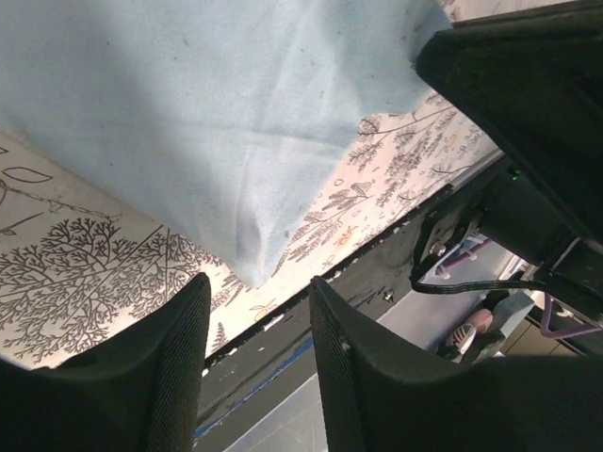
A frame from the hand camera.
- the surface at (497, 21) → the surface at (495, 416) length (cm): 11.5
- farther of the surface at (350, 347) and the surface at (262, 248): surface at (262, 248)
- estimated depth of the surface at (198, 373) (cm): 11.2
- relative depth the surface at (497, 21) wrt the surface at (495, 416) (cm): 8.0
